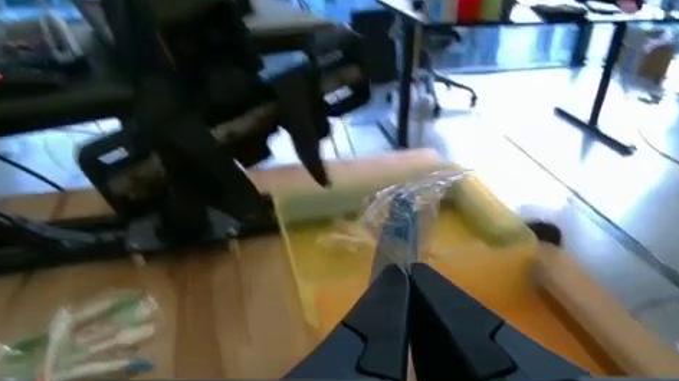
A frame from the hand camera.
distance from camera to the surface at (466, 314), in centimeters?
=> 7.5 centimeters.
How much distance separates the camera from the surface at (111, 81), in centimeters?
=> 88.8 centimeters.
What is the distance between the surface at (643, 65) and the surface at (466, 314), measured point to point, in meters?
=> 4.461 meters.
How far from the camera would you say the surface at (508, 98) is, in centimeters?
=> 355.4 centimeters.
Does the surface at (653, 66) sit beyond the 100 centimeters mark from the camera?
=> Yes.
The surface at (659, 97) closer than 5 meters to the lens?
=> Yes.
